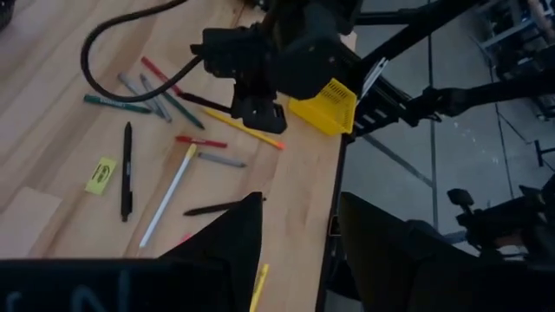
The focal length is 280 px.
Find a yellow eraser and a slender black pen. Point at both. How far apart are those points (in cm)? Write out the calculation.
Yellow eraser: pixel (97, 183), depth ≈ 37.1 cm
Slender black pen: pixel (126, 172), depth ≈ 39.0 cm
Difference in the image plane ≈ 3.1 cm
Depth difference = 39.0 - 37.1 = 1.9 cm
Total distance = √(difference in the image plane² + depth difference²) = √(3.1² + 1.9²) = 3.6 cm
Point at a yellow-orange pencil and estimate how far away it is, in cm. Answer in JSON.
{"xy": [222, 118], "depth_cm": 50.7}
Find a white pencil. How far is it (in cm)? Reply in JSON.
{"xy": [192, 151], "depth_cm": 45.5}
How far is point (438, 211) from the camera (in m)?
2.424
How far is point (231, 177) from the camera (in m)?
0.486
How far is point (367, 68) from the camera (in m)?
0.725
